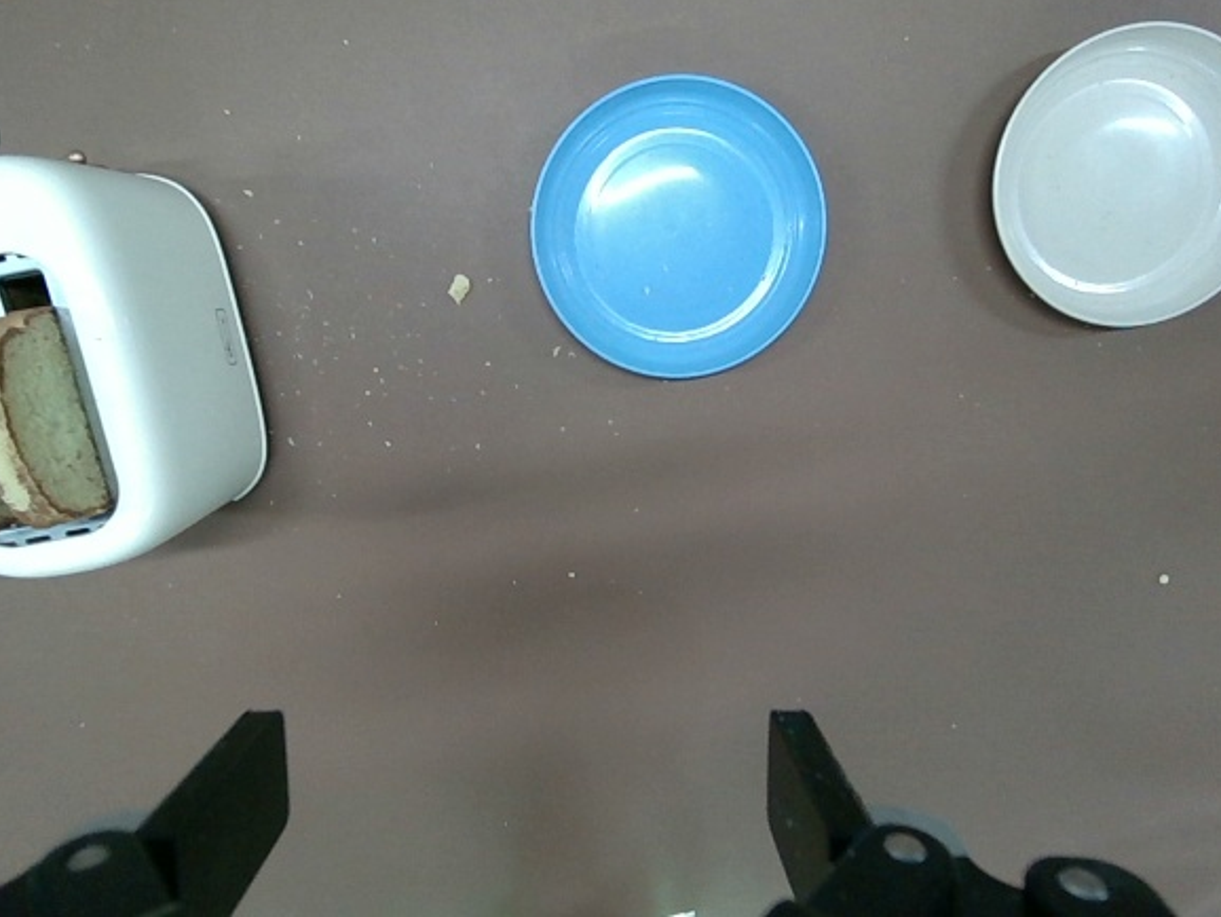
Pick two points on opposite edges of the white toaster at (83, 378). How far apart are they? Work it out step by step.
Actual span ≈ 21.3 cm
Edges: (28, 156), (128, 556)
Span in the image = √((128 − 28)² + (556 − 156)²) = 412 px
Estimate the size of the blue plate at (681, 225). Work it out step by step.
Actual span ≈ 19.9 cm
Edges: (679, 77), (679, 377)
Span in the image = 377 − 77 = 300 px
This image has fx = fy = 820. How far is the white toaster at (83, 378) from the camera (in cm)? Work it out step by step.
Distance = focal length × actual span / span in the image = 820 × 21.3 / 412 = 42.4 cm
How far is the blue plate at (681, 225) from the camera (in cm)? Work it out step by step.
Distance = focal length × actual span / span in the image = 820 × 19.9 / 300 = 54.4 cm
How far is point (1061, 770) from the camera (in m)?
0.651
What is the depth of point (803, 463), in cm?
60.4
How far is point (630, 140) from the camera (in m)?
0.549
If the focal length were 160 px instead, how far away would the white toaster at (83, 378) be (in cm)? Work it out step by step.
Distance = focal length × actual span / span in the image = 160 × 21.3 / 412 = 8.3 cm
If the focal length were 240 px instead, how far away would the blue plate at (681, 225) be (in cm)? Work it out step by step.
Distance = focal length × actual span / span in the image = 240 × 19.9 / 300 = 15.9 cm
